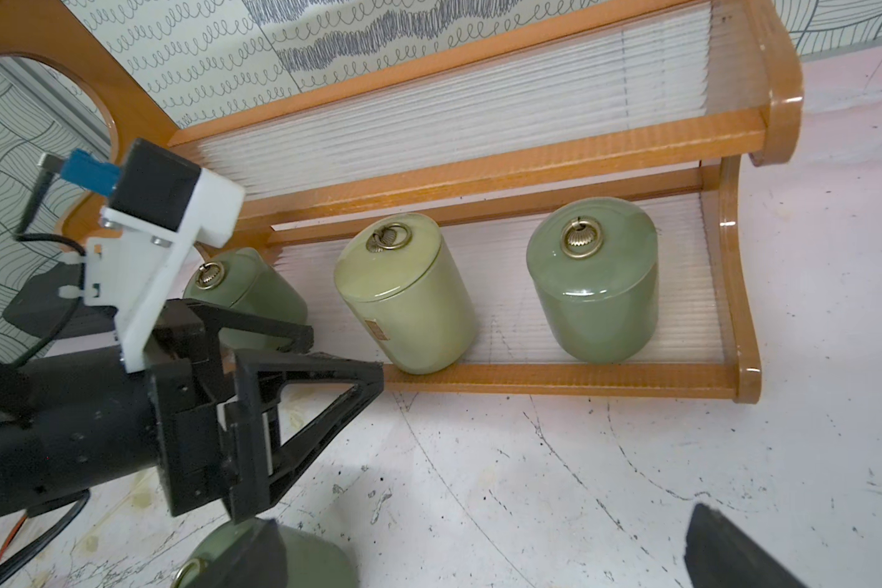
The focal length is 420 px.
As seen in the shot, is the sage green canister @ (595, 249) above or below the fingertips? Above
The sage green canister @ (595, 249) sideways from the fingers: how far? Right: 59 mm
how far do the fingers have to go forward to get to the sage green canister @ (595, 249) 154 mm
